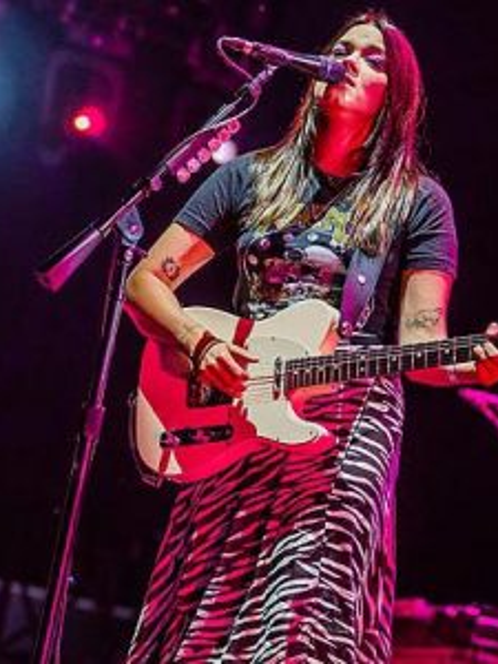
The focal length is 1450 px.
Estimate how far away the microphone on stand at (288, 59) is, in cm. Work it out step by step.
Edges: (217, 40), (345, 73)
True span ≈ 35.4 cm
Apparent span = √((345 - 217)² + (73 - 40)²) = 132 px
Distance = focal length × true span / apparent span = 1450 × 35.4 / 132 = 388.9 cm
